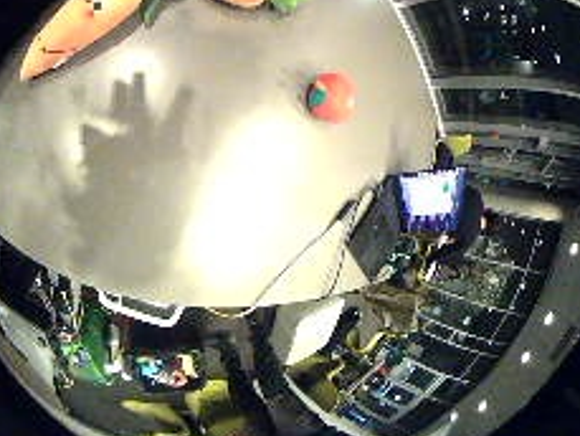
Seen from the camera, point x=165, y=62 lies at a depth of 14 cm.
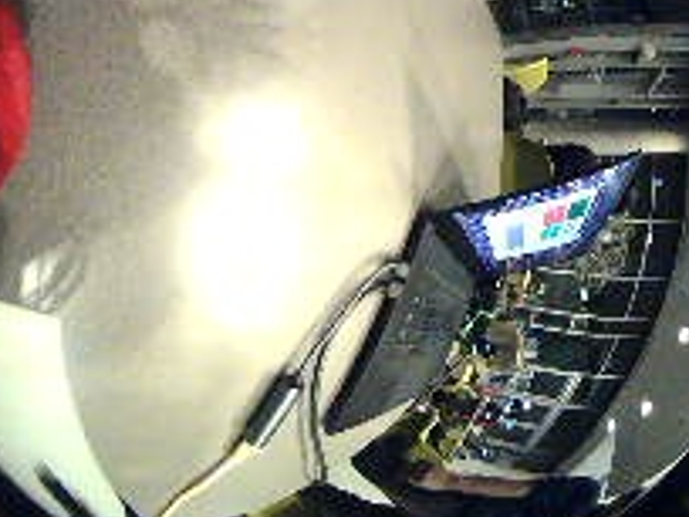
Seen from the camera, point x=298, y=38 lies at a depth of 11 cm.
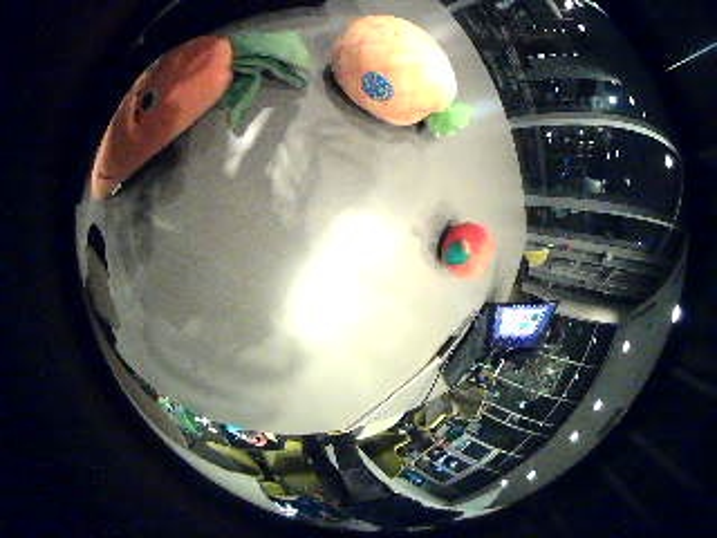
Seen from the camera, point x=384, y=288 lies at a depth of 18 cm.
